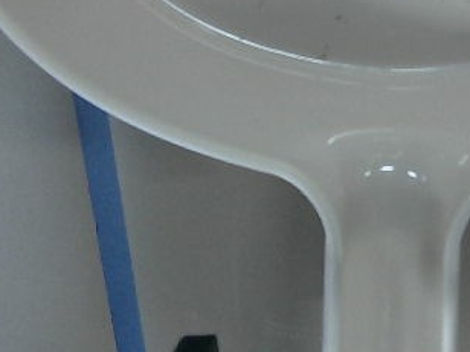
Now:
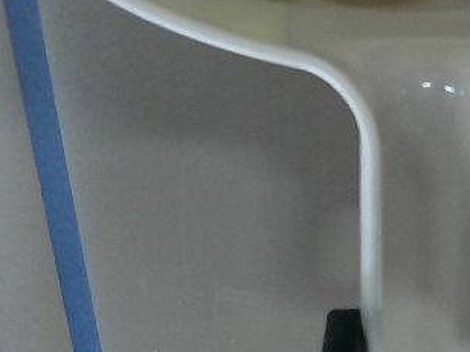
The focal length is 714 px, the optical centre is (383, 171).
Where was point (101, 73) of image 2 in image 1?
hidden
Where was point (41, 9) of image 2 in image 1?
hidden
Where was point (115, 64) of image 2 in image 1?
hidden
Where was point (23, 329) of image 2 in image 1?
out of view
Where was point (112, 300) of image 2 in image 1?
[163, 335]
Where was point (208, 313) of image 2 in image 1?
[258, 348]
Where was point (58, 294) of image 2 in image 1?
[110, 329]
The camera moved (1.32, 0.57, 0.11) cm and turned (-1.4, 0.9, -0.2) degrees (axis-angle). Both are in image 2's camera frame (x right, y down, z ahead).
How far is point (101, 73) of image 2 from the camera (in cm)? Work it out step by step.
Match in image 1: hidden, so can't triangulate
Depth by eye ≈ 21.6 cm
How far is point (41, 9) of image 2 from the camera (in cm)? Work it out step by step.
Match in image 1: hidden, so can't triangulate
Depth by eye ≈ 21.0 cm
